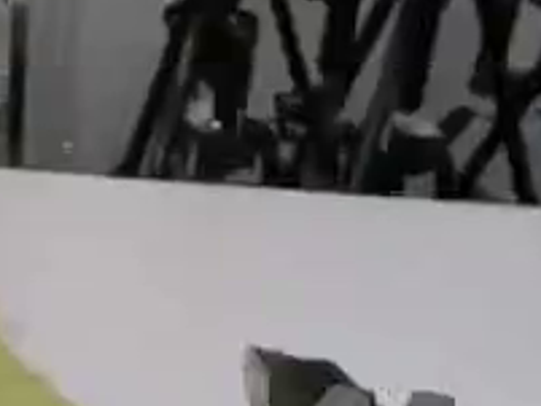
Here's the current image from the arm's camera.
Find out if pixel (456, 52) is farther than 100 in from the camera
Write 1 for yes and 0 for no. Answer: 0
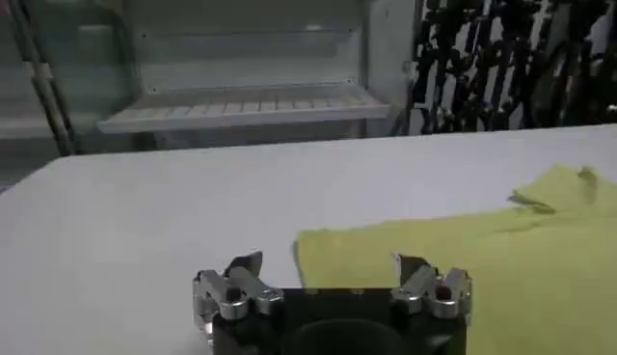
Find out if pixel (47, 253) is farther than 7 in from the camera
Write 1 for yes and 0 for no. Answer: 1
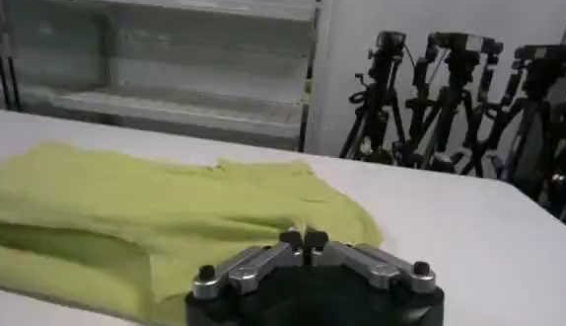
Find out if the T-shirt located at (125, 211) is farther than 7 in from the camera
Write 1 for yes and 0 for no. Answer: 1
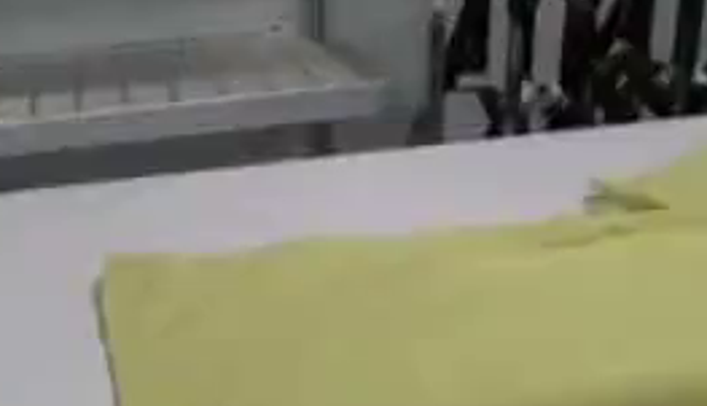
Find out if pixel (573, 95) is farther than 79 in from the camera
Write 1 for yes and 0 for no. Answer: 0
